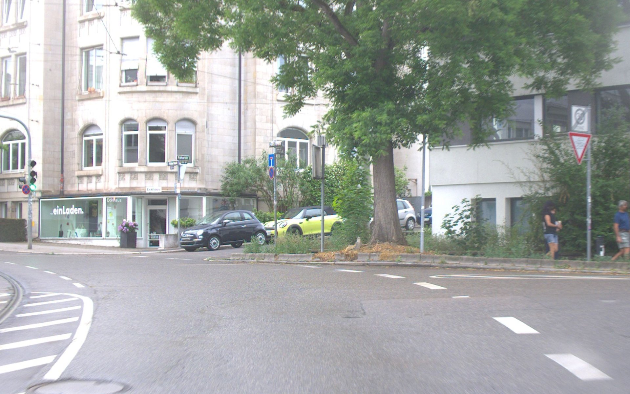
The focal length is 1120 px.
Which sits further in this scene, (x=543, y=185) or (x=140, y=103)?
(x=140, y=103)

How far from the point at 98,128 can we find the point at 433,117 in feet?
96.9

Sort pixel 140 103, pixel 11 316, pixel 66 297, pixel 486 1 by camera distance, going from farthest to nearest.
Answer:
pixel 140 103, pixel 486 1, pixel 66 297, pixel 11 316

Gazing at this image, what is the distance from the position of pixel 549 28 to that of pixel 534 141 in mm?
7774

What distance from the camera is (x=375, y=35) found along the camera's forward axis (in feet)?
83.2

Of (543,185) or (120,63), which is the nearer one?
(543,185)

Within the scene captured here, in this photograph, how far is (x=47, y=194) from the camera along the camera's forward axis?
53.4 metres

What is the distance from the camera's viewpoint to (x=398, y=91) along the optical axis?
27719 millimetres

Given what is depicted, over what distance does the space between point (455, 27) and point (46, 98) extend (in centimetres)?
3333

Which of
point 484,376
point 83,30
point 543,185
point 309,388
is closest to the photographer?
point 309,388

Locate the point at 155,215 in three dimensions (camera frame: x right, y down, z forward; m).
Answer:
(-6.97, 1.01, 49.80)

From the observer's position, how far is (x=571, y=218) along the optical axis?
1152 inches

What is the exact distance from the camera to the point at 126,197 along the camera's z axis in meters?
49.5

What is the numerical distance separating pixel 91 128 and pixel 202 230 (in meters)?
13.2

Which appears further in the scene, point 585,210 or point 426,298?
point 585,210

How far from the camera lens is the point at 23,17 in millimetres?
55245

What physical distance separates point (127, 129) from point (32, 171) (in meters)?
6.64

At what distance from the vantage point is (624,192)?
2871cm

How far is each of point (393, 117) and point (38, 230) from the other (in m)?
31.1

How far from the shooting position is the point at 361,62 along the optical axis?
2745cm

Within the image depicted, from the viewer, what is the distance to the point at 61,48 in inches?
2114

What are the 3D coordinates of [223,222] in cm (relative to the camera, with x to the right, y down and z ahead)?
(-337, 110, 4242)

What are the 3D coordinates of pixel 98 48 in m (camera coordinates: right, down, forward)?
(-10.15, -6.78, 53.25)
